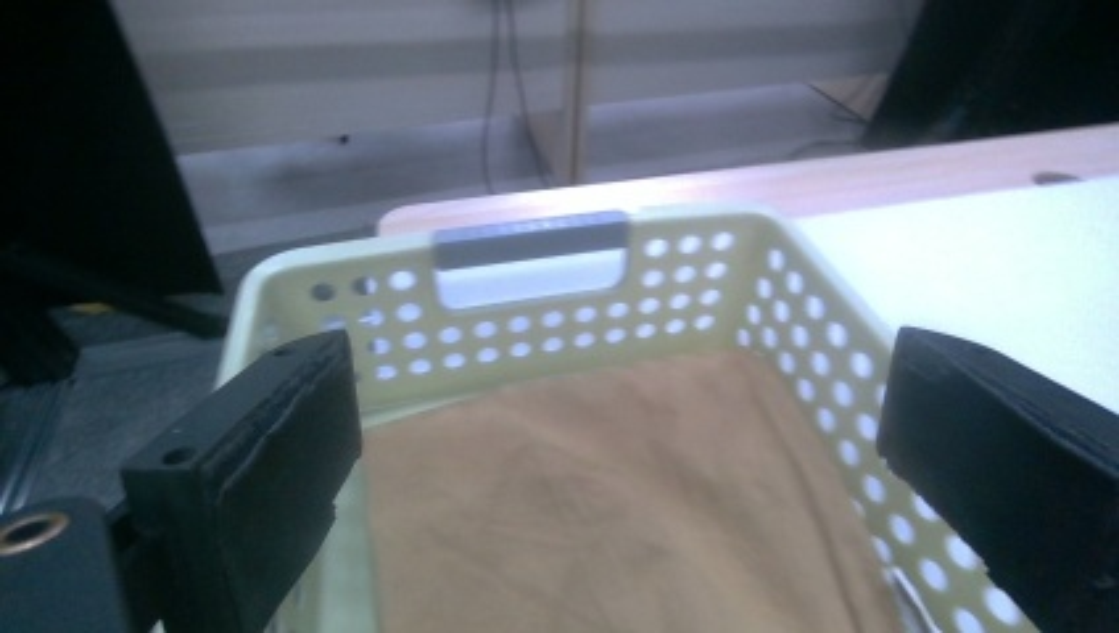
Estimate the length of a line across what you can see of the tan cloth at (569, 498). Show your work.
Physical span ≈ 16.7 cm
Edge pixels: (370, 506), (842, 489)
Apparent span = sqrt((842 - 370)^2 + (506 - 489)^2) = 472 px
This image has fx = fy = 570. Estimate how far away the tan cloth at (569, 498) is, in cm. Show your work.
Distance = focal length * physical span / apparent span = 570 * 16.7 / 472 = 20.2 cm
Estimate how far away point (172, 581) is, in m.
0.060
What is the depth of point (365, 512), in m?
0.205
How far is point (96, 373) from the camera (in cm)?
108.9
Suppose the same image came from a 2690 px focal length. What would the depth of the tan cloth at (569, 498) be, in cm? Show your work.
Distance = focal length * physical span / apparent span = 2690 * 16.7 / 472 = 95.2 cm
